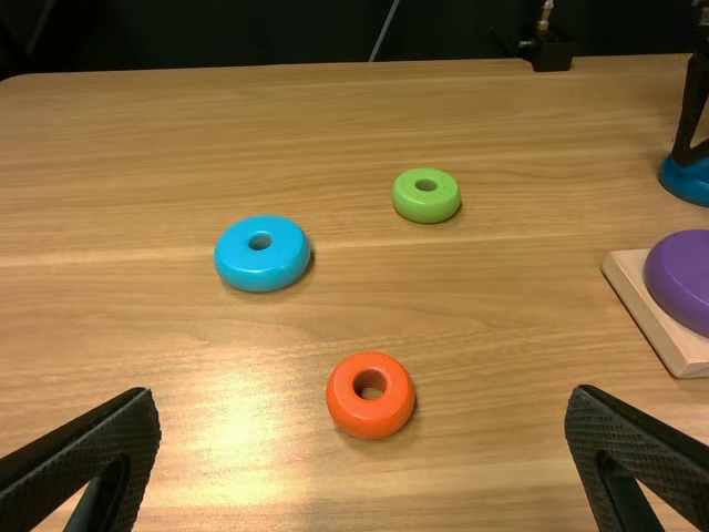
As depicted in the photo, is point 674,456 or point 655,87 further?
point 655,87

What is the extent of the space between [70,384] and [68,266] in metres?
0.10

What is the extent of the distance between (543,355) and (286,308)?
0.15 metres

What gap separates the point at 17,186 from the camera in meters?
0.37

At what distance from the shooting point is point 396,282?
0.935ft

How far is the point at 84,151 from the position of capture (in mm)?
411

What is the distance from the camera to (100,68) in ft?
1.97

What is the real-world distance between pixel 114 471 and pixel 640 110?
1.824 ft

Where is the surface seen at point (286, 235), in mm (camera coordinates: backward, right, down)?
(-289, -48, -19)

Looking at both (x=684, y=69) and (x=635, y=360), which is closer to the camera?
(x=635, y=360)

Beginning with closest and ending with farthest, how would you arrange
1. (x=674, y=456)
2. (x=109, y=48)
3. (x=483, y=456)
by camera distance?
(x=674, y=456) → (x=483, y=456) → (x=109, y=48)

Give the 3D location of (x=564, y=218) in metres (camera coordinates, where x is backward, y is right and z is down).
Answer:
(-0.330, 0.158, -0.034)

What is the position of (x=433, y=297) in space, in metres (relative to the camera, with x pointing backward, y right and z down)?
(-0.275, 0.048, 0.021)

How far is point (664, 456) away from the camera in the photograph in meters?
0.06

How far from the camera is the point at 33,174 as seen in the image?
0.38 m

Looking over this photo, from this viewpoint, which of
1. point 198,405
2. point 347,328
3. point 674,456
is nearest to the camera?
point 674,456

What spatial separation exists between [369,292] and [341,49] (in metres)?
0.45

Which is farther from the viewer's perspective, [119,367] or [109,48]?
[109,48]

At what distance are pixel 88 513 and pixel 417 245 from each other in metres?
0.27

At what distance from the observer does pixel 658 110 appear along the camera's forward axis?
459mm

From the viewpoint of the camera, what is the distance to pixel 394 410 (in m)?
0.20

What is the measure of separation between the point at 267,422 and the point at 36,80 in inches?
22.36

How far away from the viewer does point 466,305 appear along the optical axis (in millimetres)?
270
